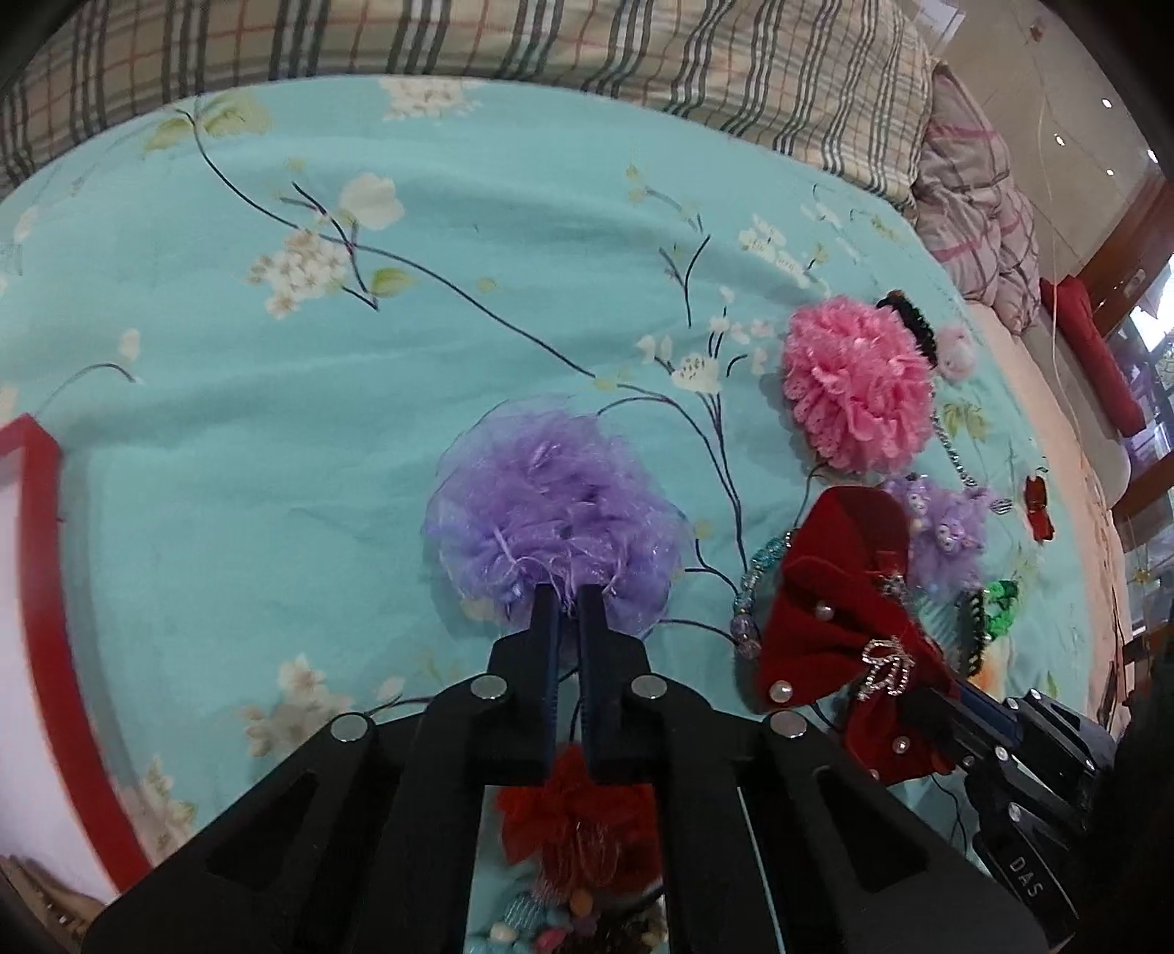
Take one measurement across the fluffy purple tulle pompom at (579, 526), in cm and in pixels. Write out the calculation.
Physical size ≈ 7.7 cm
Edge pixels: (438, 487), (681, 554)
Size in pixels = √((681 - 438)² + (554 - 487)²) = 252 px
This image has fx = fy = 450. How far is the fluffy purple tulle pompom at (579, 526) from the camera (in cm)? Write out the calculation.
Distance from the camera = focal length × physical size / size in pixels = 450 × 7.7 / 252 = 13.8 cm
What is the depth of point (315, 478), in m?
0.139
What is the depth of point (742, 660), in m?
0.146
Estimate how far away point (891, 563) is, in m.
0.130
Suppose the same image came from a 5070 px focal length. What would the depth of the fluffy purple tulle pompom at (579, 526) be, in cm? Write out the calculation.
Distance from the camera = focal length × physical size / size in pixels = 5070 × 7.7 / 252 = 154.9 cm
